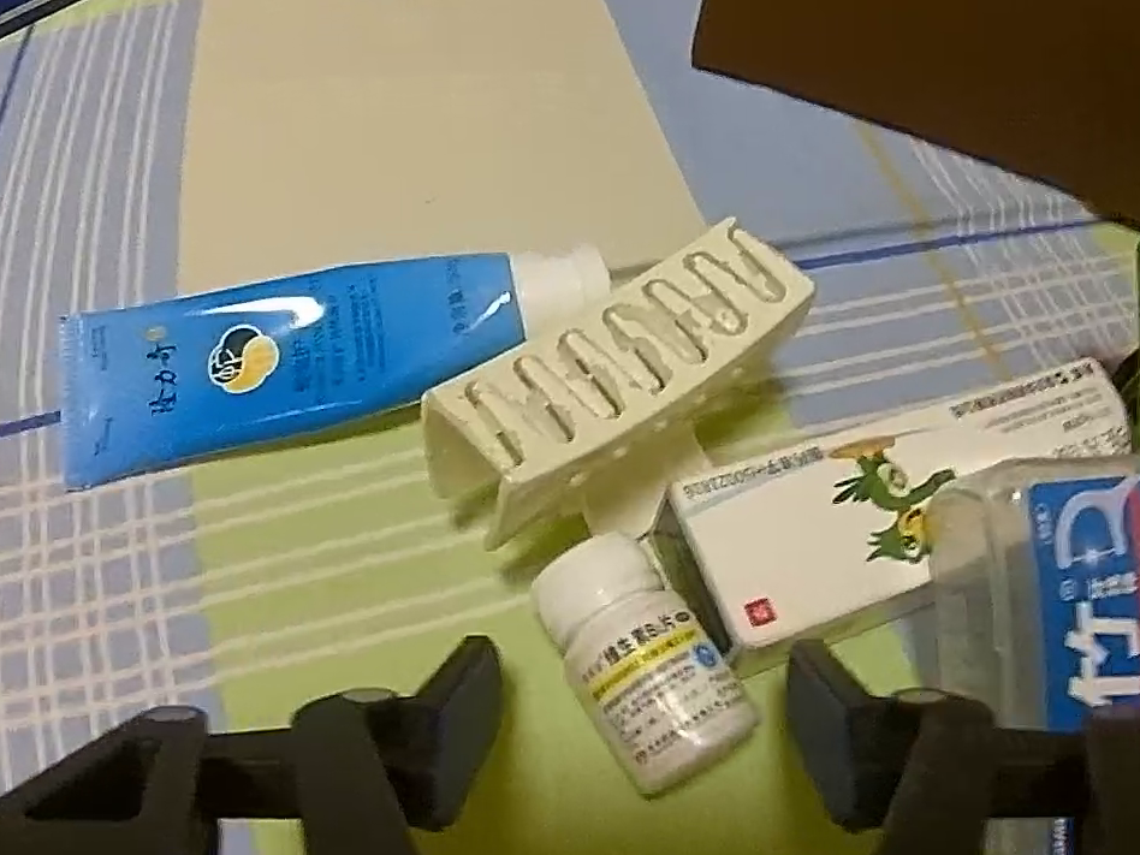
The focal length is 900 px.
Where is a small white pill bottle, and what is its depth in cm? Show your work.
Location: (653, 676)
Edge pixels: (569, 551), (707, 765)
Size in pixels = √((707 - 569)² + (765 - 551)²) = 255 px
Actual size ≈ 4.9 cm
Distance from the camera = focal length × actual size / size in pixels = 900 × 4.9 / 255 = 17.3 cm
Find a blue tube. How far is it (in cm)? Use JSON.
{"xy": [165, 384], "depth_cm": 19.6}
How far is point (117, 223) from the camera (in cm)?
22.0
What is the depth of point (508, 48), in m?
0.278
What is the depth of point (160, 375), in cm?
19.7
